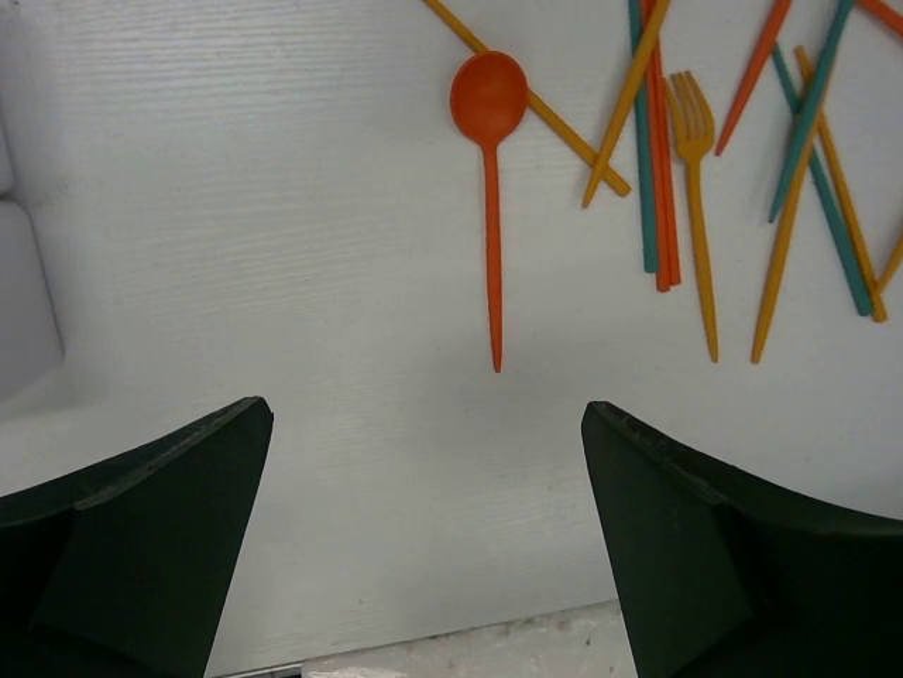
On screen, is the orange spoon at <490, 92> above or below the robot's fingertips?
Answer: In the photo, the orange spoon at <490, 92> is above the robot's fingertips.
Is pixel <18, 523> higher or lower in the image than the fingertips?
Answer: In the image, pixel <18, 523> appears lower than the fingertips.
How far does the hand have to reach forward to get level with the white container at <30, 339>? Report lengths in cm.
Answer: 9.3cm or so.
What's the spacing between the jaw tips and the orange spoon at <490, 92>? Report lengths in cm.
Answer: Around 19.2cm to the orange spoon at <490, 92>.
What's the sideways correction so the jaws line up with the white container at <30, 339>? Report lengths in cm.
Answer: Looks like 20.3cm left.
